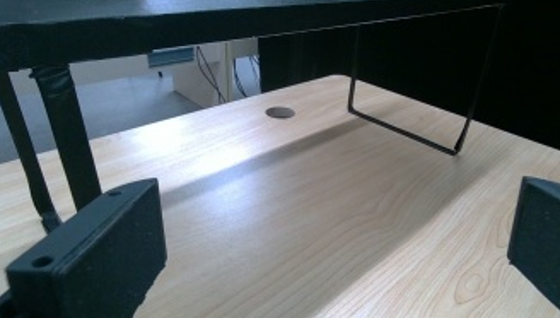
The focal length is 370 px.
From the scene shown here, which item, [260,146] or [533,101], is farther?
[533,101]

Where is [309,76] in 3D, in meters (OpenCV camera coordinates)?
(0.145, -0.395, 1.785)

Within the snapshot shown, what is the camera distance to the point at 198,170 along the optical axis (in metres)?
0.574

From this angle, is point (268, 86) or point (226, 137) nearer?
point (226, 137)

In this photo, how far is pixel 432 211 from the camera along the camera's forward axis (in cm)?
49.8

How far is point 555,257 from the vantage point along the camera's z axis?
8.3cm

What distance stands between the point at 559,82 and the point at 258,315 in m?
0.919

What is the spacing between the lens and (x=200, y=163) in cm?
59.6

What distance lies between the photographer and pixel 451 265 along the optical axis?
40.3 centimetres

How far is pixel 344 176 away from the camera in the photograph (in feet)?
1.869

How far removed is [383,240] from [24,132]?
0.391 metres

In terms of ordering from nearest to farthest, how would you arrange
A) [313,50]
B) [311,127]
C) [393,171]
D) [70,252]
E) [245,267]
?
[70,252]
[245,267]
[393,171]
[311,127]
[313,50]

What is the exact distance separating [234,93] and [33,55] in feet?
7.233

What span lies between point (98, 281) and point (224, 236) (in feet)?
1.248

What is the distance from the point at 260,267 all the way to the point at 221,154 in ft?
0.880

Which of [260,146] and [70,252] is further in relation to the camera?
[260,146]

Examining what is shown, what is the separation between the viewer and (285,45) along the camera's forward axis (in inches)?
67.85

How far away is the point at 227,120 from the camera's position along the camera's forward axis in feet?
2.459

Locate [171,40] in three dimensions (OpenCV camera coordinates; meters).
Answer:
(-0.054, -0.059, 0.190)

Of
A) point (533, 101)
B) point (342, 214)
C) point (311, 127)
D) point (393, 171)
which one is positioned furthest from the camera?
point (533, 101)

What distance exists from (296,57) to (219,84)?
59.6 cm

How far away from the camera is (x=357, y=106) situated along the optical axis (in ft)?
2.768

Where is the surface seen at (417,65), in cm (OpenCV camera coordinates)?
(43.6, -29.5, 116.4)
